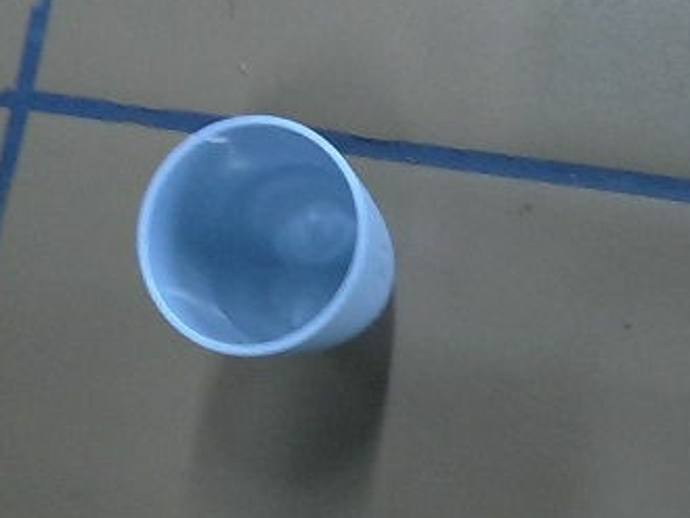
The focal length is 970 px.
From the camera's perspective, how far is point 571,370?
15.64 inches

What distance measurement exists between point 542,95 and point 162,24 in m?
0.180

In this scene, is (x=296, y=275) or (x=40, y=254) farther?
(x=40, y=254)

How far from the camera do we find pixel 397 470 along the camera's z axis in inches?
16.12

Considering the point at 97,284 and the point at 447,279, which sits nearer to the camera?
the point at 447,279

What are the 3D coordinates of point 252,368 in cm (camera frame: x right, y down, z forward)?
(-4.0, 4.8, 43.0)

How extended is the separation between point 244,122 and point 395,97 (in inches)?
4.59

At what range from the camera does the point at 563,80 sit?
414 mm

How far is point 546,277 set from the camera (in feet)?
1.327

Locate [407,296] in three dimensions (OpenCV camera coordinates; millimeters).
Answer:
(27, 16, 418)

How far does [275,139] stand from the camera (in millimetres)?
346

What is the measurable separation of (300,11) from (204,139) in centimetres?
13.6

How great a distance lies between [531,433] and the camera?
1.306 ft

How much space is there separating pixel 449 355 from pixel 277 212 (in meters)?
0.094

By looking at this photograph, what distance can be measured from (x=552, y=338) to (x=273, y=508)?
139mm

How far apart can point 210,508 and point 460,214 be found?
0.544ft

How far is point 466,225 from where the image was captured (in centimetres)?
41.6

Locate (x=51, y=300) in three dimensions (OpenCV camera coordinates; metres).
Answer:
(-0.132, 0.019, 0.456)

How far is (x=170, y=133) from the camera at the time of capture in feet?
1.489

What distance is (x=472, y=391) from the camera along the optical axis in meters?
0.406

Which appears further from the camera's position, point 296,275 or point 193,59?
point 193,59
